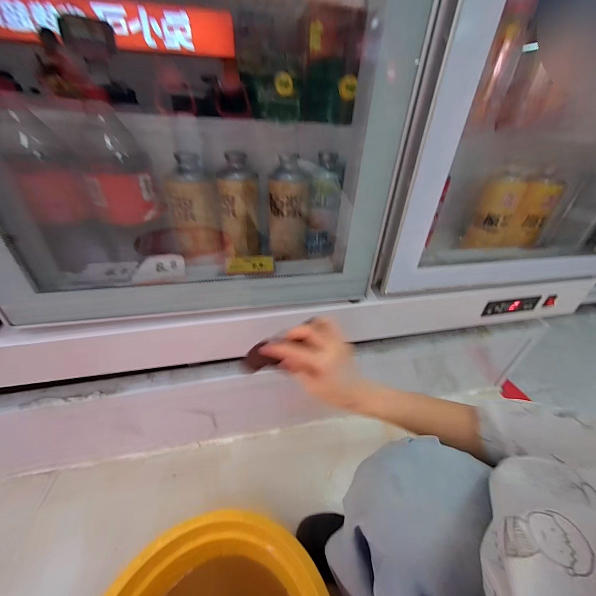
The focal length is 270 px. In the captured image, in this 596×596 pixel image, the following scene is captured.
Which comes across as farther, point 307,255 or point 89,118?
point 307,255

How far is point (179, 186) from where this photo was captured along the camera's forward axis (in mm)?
442

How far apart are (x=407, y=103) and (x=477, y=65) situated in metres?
0.09

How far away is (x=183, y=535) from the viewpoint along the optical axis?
41.5cm

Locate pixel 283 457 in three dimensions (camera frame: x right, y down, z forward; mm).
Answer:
(-32, 362, 614)

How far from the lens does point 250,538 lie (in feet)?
1.44

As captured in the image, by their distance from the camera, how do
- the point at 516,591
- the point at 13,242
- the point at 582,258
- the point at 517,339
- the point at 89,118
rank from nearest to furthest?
the point at 516,591 → the point at 13,242 → the point at 89,118 → the point at 582,258 → the point at 517,339

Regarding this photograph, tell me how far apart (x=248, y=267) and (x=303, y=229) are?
0.15 meters

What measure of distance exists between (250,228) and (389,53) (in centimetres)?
33.3

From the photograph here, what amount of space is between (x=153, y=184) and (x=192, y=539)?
1.879 feet

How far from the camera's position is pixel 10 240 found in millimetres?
330

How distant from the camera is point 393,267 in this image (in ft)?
1.49

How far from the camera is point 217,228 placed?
0.51m

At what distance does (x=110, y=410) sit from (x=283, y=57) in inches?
31.44

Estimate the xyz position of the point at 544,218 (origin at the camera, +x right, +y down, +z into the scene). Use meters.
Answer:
(0.550, -0.178, 0.605)

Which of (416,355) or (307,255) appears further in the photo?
(416,355)

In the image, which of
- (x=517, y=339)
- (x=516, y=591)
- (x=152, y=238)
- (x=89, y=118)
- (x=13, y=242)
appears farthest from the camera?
(x=517, y=339)

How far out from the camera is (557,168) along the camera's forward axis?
24.14 inches

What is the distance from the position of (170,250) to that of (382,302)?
0.41 m

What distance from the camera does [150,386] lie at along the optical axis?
0.51 meters

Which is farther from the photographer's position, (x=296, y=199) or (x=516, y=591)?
(x=296, y=199)

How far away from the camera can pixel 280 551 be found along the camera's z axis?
41.7 centimetres

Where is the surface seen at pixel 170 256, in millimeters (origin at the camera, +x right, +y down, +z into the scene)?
(-217, -70, 462)
